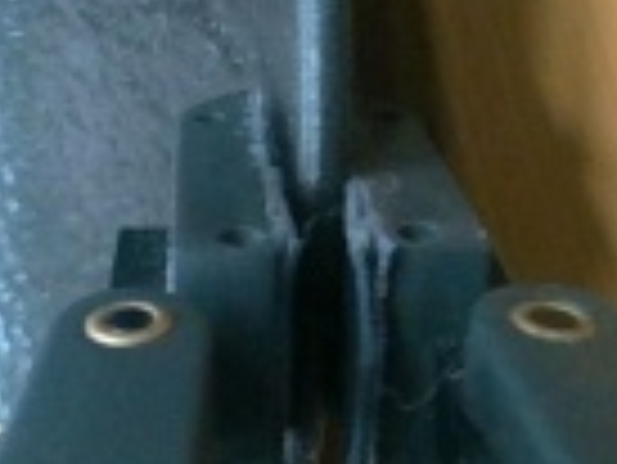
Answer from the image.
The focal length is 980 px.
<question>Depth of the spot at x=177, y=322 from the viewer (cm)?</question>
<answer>7.8cm</answer>
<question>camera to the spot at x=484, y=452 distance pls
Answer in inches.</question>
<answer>3.0in</answer>
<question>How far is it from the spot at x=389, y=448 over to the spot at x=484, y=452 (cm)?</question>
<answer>1.4cm</answer>
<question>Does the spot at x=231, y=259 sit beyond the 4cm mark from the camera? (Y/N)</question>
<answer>Y</answer>
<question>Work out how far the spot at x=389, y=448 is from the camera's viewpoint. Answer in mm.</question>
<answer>89mm</answer>
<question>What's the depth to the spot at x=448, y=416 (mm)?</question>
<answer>84mm</answer>
